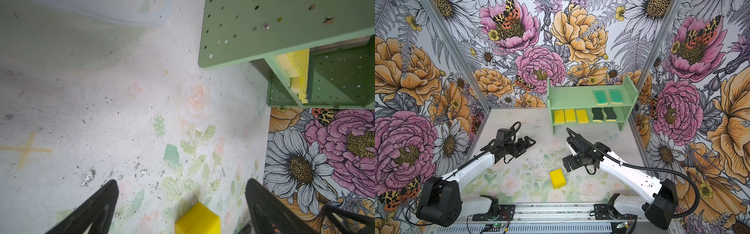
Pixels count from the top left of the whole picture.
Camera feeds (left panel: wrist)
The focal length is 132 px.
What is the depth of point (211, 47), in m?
0.248
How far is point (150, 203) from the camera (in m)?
0.210
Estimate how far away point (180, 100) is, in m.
0.241
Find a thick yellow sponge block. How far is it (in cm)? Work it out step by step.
Pixel: (198, 220)
Edge pixels: (180, 217), (220, 217)
Span in the image = 220 − 180 = 40 px
Actual span ≈ 7.8 cm
Distance = focal length × actual span ÷ span in the image = 132 × 7.8 ÷ 40 = 25.7 cm
